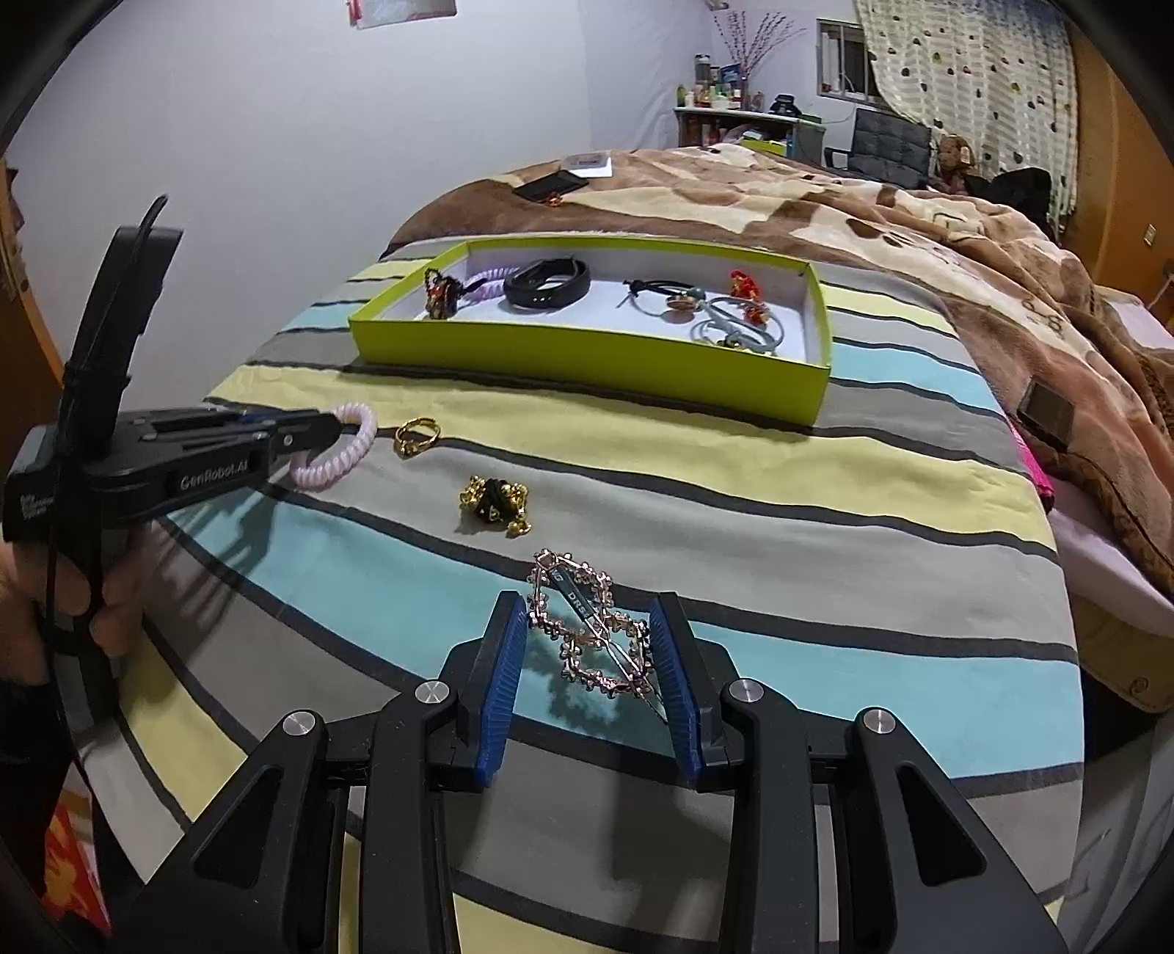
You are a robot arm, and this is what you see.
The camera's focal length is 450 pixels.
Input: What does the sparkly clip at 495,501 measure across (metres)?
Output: around 0.018 m
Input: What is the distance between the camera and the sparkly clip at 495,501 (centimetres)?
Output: around 16.5 cm
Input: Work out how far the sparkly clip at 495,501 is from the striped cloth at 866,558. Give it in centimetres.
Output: around 13.9 cm
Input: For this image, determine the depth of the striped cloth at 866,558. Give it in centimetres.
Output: around 14.1 cm
